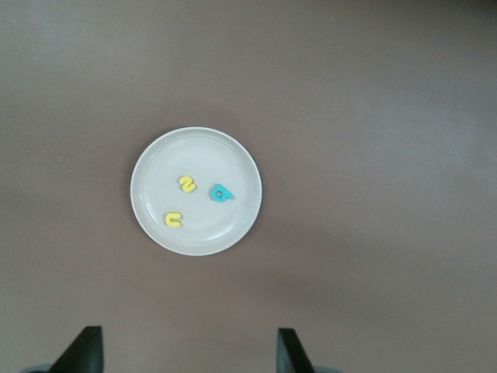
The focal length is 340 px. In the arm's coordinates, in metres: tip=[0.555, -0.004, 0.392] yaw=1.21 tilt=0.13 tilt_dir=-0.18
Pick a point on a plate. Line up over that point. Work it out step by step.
Plate: at (196, 186)
Where the gripper would land: (200, 193)
Gap right in the picture ≈ -0.006 m
Gap up in the picture ≈ 0.012 m
Picture right, in the arm's axes = (cos(yaw), sin(yaw)) = (cos(1.21), sin(1.21)) = (0.353, 0.936)
Picture up, in the arm's axes = (-sin(yaw), cos(yaw)) = (-0.936, 0.353)
Move = gap right · picture right + gap up · picture up = -0.006 · (0.353, 0.936) + 0.012 · (-0.936, 0.353) = (-0.013, -0.001) m
Goal = tip + move = (0.555, -0.004) + (-0.013, -0.001) = (0.542, -0.005) m
Distance to move = √((-0.013)² + (-0.001)²) = 0.013 m
Lined up before moving (within 0.02 m)? 0.013 < 0.02, so yes
